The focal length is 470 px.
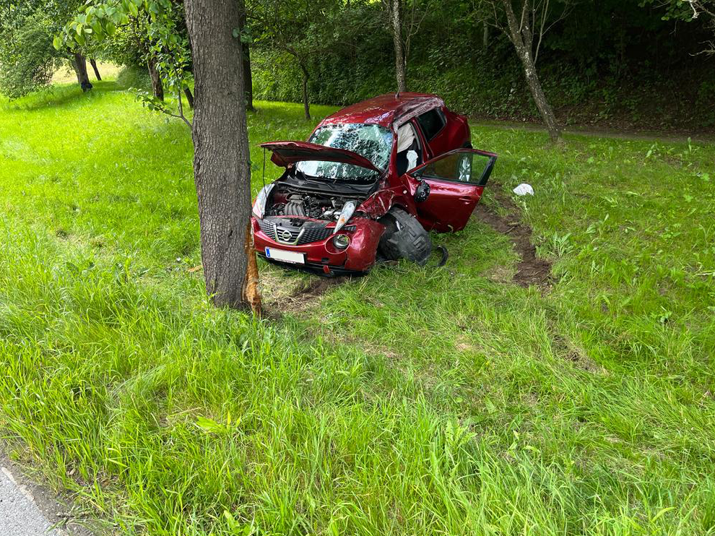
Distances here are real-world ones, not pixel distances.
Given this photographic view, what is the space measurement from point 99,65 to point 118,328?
166 ft

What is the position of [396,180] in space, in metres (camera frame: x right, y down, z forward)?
(0.47, -1.06, 5.75)

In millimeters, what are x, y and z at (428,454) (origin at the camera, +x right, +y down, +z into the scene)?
(379, 989, 2529)

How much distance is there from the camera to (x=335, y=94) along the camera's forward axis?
71.8ft

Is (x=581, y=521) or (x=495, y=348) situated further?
(x=495, y=348)

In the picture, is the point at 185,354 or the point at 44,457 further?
the point at 185,354

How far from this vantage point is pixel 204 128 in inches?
155

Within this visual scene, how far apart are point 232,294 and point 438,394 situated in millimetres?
2078

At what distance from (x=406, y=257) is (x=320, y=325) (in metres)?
1.46

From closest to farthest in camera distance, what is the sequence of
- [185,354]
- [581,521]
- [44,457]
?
[581,521] → [44,457] → [185,354]

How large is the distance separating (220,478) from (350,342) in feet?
5.97

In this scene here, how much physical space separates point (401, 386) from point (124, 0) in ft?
10.1

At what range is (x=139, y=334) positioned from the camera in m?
3.70

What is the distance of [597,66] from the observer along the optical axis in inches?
592

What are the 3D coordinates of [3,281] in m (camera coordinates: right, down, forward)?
(-3.37, 0.13, 4.50)

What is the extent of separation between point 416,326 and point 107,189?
22.3 feet

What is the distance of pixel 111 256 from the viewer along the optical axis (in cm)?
577

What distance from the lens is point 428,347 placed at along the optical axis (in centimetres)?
386

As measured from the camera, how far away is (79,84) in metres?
27.3

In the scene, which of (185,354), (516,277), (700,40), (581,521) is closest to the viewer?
(581,521)

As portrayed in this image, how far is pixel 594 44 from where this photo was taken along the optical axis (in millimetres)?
14621

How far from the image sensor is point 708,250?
4.96m
